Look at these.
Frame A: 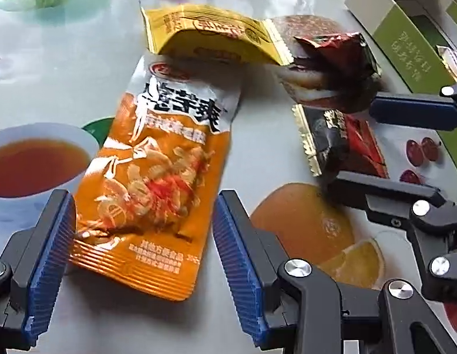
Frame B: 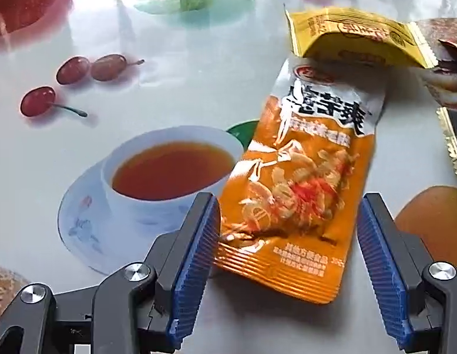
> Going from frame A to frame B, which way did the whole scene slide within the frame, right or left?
Right
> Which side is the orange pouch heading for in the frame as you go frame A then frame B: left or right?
Right
